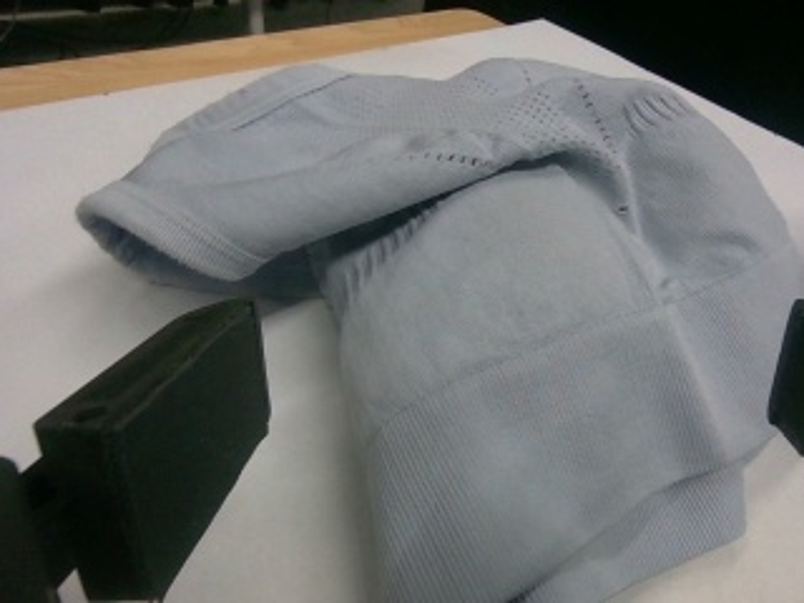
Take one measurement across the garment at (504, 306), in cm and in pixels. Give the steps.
True size ≈ 23.6 cm
Opposite edges: (315, 66), (697, 552)
Size in the image = √((697 − 315)² + (552 − 66)²) = 618 px
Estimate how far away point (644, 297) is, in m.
0.18
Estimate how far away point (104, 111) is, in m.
0.30
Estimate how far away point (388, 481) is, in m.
0.14
